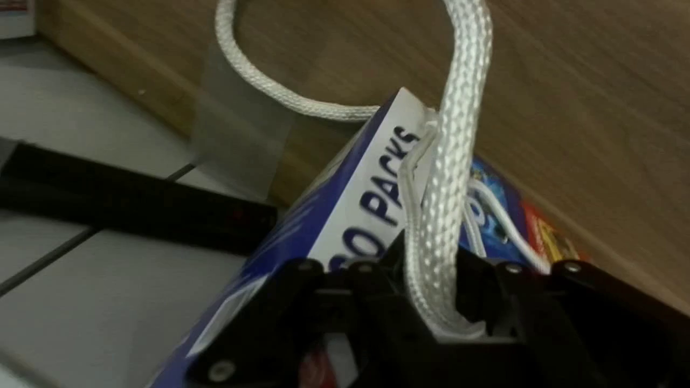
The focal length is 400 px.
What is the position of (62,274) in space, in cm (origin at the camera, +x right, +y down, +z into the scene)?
(-19.6, 5.4, 27.4)

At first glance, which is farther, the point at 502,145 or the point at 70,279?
the point at 502,145

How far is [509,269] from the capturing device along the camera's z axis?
12.0cm

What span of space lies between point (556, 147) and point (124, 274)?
34.8 centimetres

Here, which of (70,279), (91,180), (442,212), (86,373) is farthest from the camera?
(91,180)

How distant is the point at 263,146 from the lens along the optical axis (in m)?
0.385

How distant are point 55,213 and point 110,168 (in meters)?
0.049

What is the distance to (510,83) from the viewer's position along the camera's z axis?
0.300 meters

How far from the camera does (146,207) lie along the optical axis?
315mm

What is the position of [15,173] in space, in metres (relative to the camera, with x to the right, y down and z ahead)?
(-0.228, -0.016, 0.273)

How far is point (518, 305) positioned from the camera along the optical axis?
0.312 ft

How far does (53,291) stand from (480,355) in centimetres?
28.9

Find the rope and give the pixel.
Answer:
(444, 178)

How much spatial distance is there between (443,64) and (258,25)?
0.157 metres

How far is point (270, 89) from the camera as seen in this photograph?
0.350m

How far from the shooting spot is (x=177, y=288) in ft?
1.023

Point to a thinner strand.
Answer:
[506, 222]

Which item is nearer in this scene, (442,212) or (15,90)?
(442,212)

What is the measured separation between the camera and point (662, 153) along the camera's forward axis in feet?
0.971
